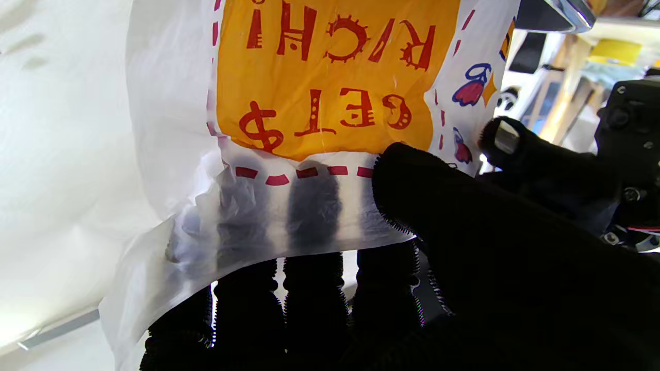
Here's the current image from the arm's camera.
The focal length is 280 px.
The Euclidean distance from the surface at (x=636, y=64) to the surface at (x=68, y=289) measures 2263mm.
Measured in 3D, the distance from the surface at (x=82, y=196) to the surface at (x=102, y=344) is 271mm.
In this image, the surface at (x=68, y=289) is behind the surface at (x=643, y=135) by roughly 208mm.
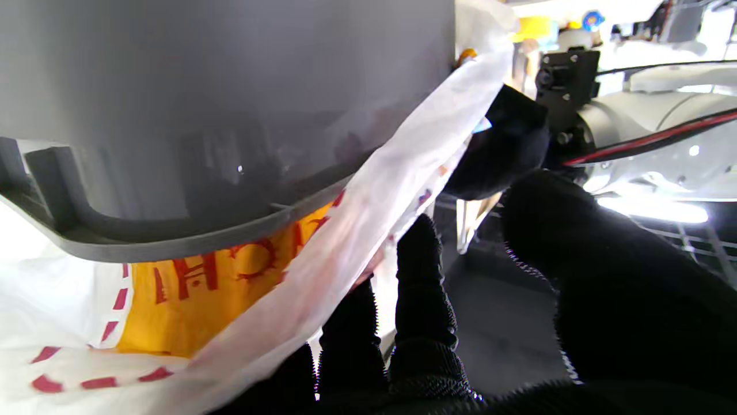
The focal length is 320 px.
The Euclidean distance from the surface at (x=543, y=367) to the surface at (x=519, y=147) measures 2799mm.
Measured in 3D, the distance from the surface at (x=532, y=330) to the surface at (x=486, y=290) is 530mm.
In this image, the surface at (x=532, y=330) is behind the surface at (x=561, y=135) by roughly 2386mm.
